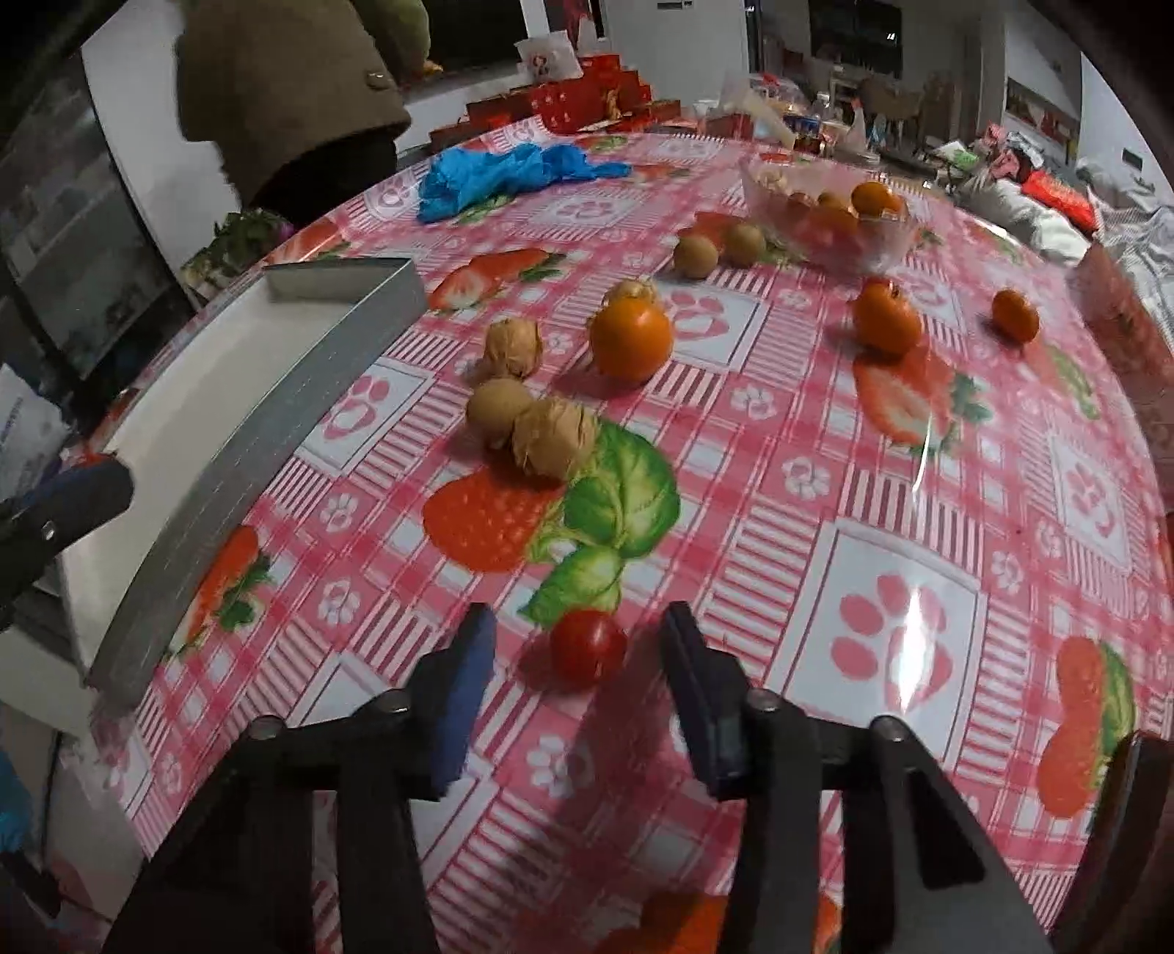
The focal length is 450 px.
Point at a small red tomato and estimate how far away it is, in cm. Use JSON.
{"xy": [588, 647], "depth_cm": 11.3}
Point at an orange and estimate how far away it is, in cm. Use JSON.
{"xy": [629, 336], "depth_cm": 16.5}
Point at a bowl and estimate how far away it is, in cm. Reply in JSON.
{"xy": [837, 240], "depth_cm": 20.3}
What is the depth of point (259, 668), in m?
0.136
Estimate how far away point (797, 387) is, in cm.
17.4
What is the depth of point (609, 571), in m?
0.142
